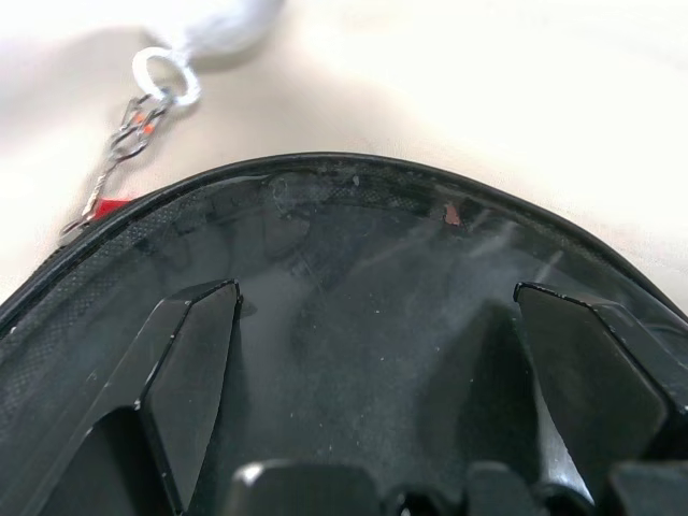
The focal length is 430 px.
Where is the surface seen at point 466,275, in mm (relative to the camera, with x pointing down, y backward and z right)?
(4, -114, 32)

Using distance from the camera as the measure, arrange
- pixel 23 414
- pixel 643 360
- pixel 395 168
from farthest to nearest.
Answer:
pixel 395 168, pixel 23 414, pixel 643 360

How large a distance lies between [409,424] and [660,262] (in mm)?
98

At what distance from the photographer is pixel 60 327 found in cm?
9.7

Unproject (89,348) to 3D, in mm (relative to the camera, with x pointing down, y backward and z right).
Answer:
(20, -97, -58)

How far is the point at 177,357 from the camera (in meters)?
0.066

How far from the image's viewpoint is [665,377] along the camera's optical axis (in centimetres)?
6.0

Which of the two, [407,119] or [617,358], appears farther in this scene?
[407,119]

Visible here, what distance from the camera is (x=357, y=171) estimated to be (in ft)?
0.408

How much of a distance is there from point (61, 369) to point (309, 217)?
0.069 meters

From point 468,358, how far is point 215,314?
0.194ft

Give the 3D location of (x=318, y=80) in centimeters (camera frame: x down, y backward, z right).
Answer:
(-6.4, -15.1, -0.9)

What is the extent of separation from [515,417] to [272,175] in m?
0.089

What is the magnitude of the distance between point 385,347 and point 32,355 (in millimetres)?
79

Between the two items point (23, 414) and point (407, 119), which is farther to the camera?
point (407, 119)

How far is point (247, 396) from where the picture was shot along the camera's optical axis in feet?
0.308

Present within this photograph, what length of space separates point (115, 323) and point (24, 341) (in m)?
0.018

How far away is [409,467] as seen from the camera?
0.090 meters

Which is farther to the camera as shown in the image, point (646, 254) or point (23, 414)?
point (646, 254)

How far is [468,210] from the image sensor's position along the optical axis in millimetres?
121

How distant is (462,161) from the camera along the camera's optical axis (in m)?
0.145

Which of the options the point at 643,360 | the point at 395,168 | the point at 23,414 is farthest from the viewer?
the point at 395,168

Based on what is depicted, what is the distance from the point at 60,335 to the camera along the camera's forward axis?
0.096 metres
